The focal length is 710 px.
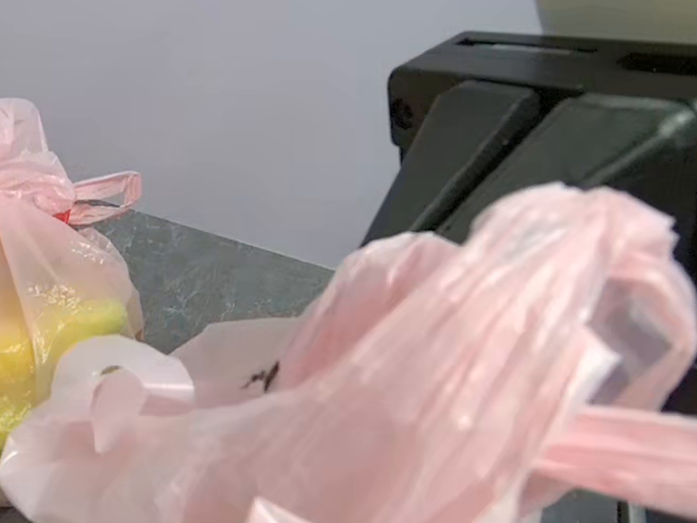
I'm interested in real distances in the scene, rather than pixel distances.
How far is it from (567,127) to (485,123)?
13 millimetres

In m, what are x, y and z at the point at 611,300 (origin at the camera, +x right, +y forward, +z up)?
(0.033, 0.115, -0.006)

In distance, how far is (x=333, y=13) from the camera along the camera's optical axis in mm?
660

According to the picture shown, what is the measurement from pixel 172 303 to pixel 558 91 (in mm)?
477

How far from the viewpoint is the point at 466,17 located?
2.131ft

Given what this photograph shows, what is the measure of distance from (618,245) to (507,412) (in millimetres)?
28

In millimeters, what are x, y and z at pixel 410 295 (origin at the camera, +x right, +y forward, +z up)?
(7, 103, -5)

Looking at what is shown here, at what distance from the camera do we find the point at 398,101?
17.8cm

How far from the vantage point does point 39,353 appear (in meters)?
0.353

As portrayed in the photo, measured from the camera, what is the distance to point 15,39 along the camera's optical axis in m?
0.716

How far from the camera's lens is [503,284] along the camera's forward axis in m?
0.102

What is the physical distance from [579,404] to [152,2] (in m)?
0.663

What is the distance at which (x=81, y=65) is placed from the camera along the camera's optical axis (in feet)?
2.342

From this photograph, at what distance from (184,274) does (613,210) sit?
544 mm

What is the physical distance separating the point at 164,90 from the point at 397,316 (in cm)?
65.8

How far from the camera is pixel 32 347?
0.354 meters

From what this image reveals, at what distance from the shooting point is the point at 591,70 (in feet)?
0.509

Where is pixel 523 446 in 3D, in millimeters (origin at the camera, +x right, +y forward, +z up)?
(19, 97, -21)
